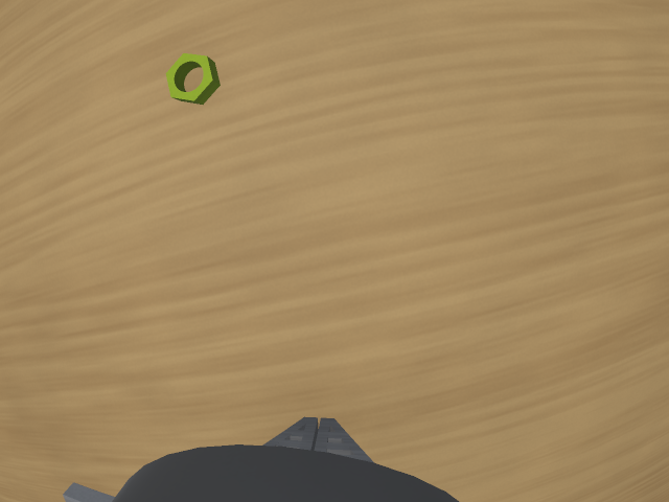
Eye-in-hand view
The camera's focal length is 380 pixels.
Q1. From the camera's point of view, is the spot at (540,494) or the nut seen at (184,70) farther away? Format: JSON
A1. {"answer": "spot at (540,494)"}

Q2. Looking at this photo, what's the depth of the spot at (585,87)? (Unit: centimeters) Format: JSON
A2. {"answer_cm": 9.2}

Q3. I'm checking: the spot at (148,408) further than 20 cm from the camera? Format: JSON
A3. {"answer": false}

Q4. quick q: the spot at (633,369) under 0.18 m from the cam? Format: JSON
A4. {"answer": true}

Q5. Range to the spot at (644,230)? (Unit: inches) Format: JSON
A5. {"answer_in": 3.9}

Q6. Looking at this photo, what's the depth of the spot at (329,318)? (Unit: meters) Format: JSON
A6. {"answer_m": 0.110}

